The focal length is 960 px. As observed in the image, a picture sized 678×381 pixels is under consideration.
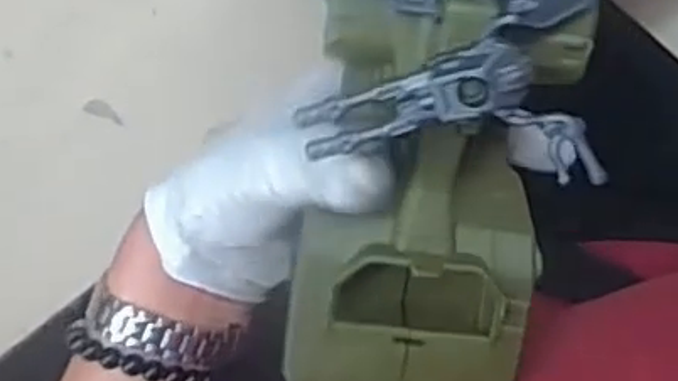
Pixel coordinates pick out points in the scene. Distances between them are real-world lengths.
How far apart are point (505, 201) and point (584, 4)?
0.256 ft

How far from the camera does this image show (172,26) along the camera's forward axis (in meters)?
0.44

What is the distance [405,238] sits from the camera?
0.31 m

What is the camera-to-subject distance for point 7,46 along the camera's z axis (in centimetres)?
45.5

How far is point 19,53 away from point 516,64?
0.28m

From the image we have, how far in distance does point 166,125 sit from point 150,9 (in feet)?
0.17

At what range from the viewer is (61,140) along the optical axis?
45.2 cm

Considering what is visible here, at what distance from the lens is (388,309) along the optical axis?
0.34 meters

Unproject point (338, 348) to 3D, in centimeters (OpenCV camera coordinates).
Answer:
(0.0, 5.1, 31.7)

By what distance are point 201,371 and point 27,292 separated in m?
0.12

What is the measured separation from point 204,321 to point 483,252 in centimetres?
12.0

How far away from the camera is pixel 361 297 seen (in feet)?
1.10

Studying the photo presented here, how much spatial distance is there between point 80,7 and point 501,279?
24.3 centimetres

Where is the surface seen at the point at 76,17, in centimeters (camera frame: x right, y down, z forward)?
(-11.8, -7.9, 44.6)

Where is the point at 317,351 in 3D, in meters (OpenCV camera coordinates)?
(-0.006, 0.052, 0.317)

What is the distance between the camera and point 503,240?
31.4 cm

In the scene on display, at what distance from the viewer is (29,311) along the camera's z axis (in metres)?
0.46

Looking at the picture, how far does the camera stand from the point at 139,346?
367 millimetres
